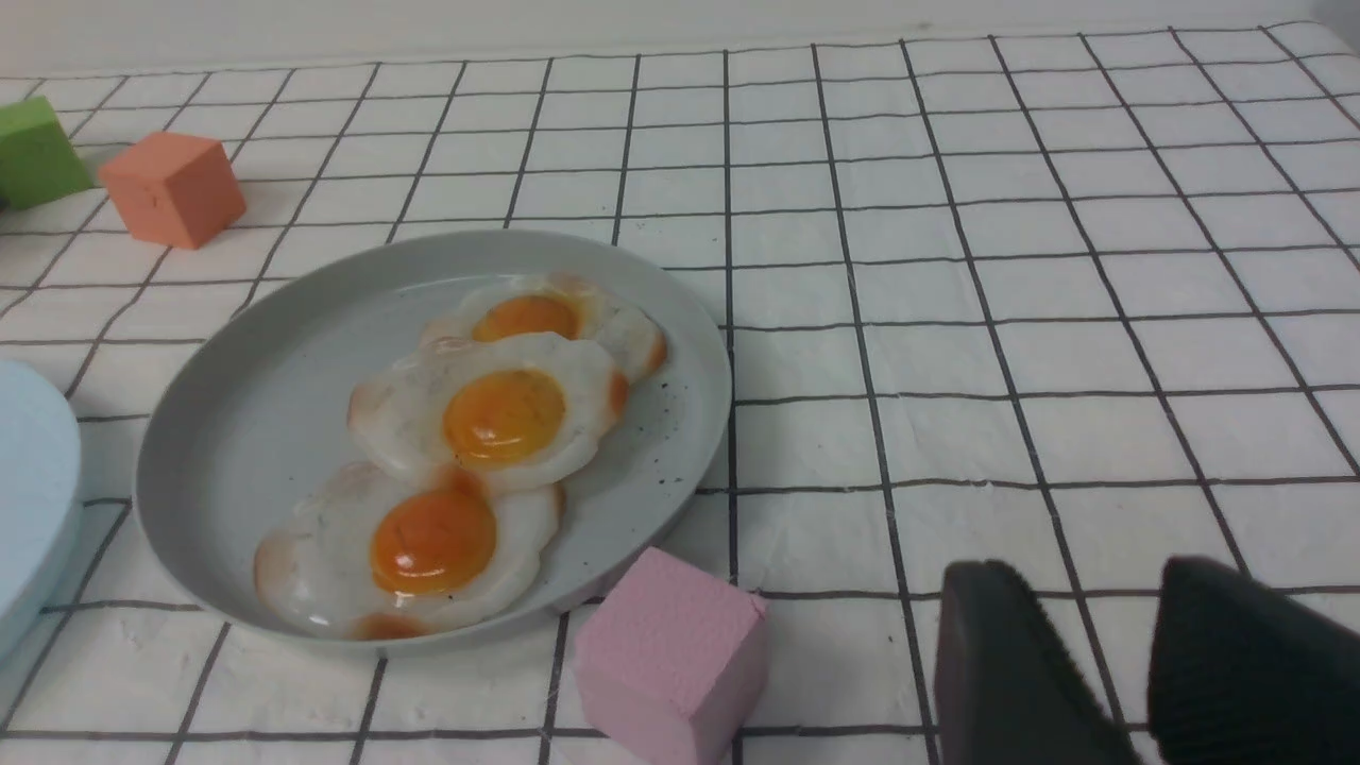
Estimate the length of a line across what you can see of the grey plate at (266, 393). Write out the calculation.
Real size ≈ 18.0 cm
Edges: (133, 500), (730, 391)
Size in pixels = √((730 − 133)² + (500 − 391)²) = 607 px
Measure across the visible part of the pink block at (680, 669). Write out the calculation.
Real size ≈ 4.8 cm
Edges: (584, 622), (755, 705)
Size in pixels = √((755 − 584)² + (705 − 622)²) = 190 px
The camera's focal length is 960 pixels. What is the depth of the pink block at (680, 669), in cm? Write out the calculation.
Distance from the camera = focal length × real size ÷ size in pixels = 960 × 4.8 ÷ 190 = 24.3 cm
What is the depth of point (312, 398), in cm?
33.6
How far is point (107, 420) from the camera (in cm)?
33.7
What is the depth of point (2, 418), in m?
0.331
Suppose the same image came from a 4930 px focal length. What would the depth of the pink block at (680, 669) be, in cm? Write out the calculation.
Distance from the camera = focal length × real size ÷ size in pixels = 4930 × 4.8 ÷ 190 = 124.5 cm
